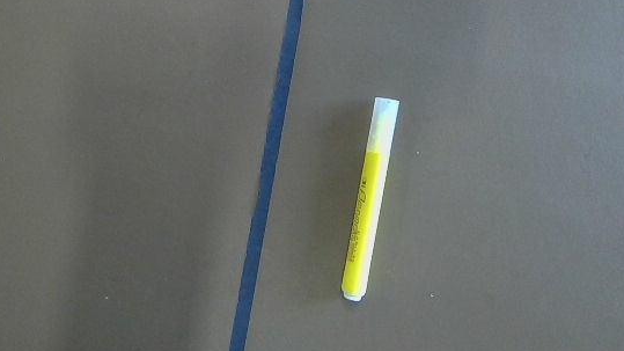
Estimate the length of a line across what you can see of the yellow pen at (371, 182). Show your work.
Real span ≈ 13.2 cm
Endpoints: (351, 299), (387, 98)
Span in the image = √((387 - 351)² + (299 - 98)²) = 204 px
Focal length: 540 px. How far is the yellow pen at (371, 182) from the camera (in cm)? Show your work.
Distance from the camera = focal length × real span / span in the image = 540 × 13.2 / 204 = 34.9 cm
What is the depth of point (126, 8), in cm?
36.5
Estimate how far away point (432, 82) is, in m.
0.356
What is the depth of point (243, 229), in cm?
36.1
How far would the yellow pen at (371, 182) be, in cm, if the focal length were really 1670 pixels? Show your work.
Distance from the camera = focal length × real span / span in the image = 1670 × 13.2 / 204 = 108.1 cm
